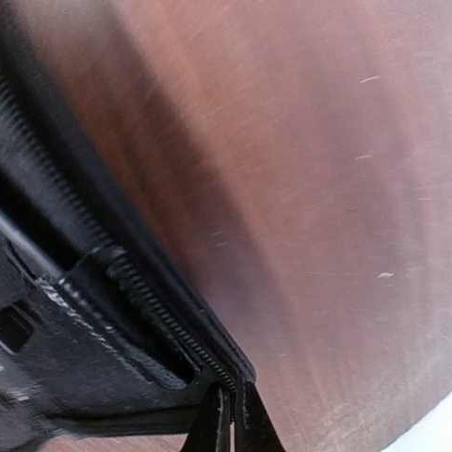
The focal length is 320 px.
Prompt: The black case at x=64, y=325: still ahead of the fingertips after they advance 2 centimeters in the direction they face?
(a) Yes
(b) No
Response: b

Prompt: hand lined up w/ the black case at x=64, y=325 to within 4 centimeters?
(a) Yes
(b) No
Response: b

